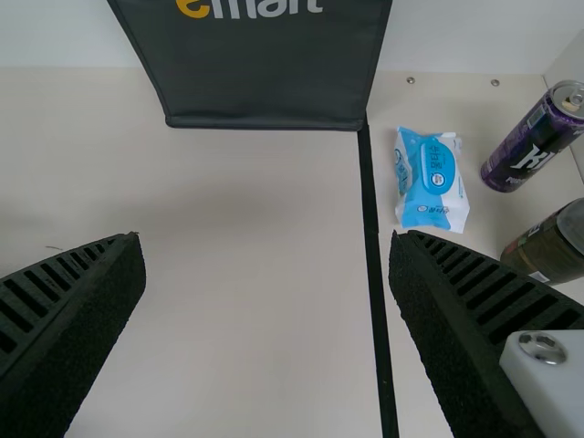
Which one is deeper in the image, the point at (x=380, y=274) or the point at (x=244, y=132)? -> the point at (x=244, y=132)
From the camera's point of view, which is nearer: the table at (x=255, y=300) or the point at (x=463, y=15)? -> the table at (x=255, y=300)
I'd like the distance from the camera to the point at (x=180, y=197). Spell it out. -> forty-nine centimetres
I need to know: is the point at (x=185, y=209) over 30 centimetres from the camera? -> yes
Give me the depth of the point at (x=454, y=236). Spell it out. -> forty-seven centimetres
The point at (x=536, y=158) to the table at (x=255, y=300), how far? Spell it out. -> thirty-eight centimetres
Looking at this photo, what's the depth of the point at (x=536, y=158)? Spell it out. -> forty-three centimetres
Straight-line distance, the point at (x=185, y=209) to the point at (x=463, y=15)? Spell it out. -> forty-eight centimetres
